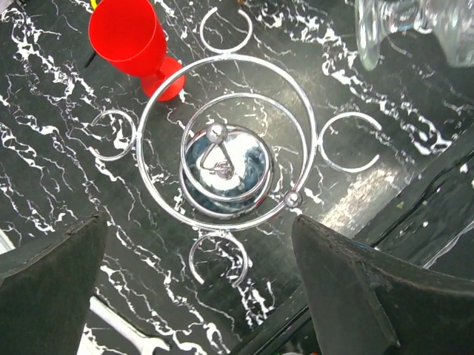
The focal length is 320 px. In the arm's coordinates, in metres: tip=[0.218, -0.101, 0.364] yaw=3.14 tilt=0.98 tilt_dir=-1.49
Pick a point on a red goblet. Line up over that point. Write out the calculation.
Red goblet: at (127, 36)
Going straight down, the gripper lands at: (229, 215)
Error right in the picture ≈ -0.127 m
Error up in the picture ≈ 0.232 m
Picture right, in the arm's axes = (cos(yaw), sin(yaw)) = (cos(3.14), sin(3.14)) = (-1.000, 0.002)
Picture up, in the arm's axes = (-sin(yaw), cos(yaw)) = (-0.002, -1.000)
Move = error right × picture right + error up × picture up = -0.127 × (-1.000, 0.002) + 0.232 × (-0.002, -1.000) = (0.127, -0.232) m
Goal = tip + move = (0.218, -0.101) + (0.127, -0.232) = (0.345, -0.333) m
Distance to move = √(0.127² + (-0.232)²) = 0.264 m
Already lined up (within 0.02 m)? 0.264 ≥ 0.02, so no
